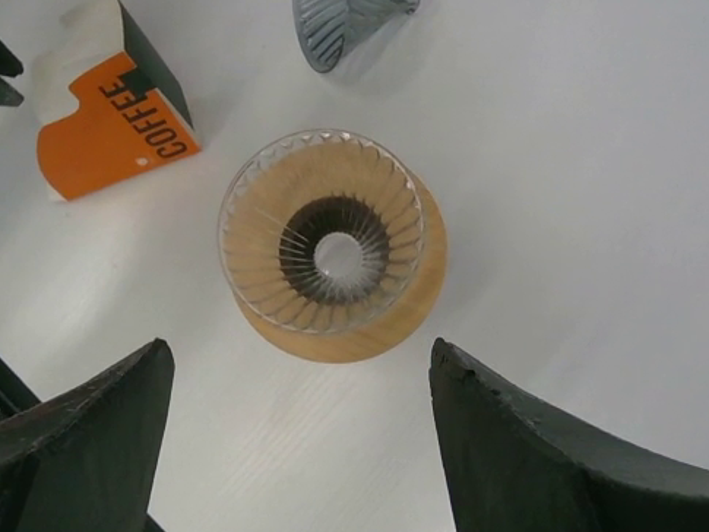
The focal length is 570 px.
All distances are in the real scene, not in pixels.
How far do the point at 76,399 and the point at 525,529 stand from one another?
7.7 centimetres

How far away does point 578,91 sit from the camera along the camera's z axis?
45.8cm

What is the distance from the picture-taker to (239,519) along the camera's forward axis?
42.7cm

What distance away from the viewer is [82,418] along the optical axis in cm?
8.8

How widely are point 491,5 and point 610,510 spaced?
1.596ft

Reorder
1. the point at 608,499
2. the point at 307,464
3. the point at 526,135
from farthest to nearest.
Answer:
the point at 526,135, the point at 307,464, the point at 608,499

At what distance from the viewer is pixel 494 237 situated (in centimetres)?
44.5

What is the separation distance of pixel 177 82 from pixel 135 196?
103mm

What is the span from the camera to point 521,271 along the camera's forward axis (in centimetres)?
43.8

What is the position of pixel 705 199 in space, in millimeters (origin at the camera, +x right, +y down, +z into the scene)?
(255, -48, 434)

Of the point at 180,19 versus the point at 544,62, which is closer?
the point at 544,62

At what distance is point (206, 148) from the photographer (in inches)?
19.01

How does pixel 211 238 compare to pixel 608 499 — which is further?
pixel 211 238

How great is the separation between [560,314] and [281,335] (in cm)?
22.9

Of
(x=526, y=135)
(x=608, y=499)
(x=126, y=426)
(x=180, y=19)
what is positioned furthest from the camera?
(x=180, y=19)

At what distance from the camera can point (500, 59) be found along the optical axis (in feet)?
1.539

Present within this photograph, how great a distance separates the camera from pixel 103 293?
0.470 meters

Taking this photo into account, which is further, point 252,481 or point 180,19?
point 180,19

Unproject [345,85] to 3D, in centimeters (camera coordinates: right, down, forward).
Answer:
(-0.8, -15.0, 47.9)

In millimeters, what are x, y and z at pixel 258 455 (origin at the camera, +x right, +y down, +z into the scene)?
(-75, 146, 434)

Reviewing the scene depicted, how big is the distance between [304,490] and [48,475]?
14.92 inches

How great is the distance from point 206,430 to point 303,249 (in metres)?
0.208

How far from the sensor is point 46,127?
39.4 centimetres
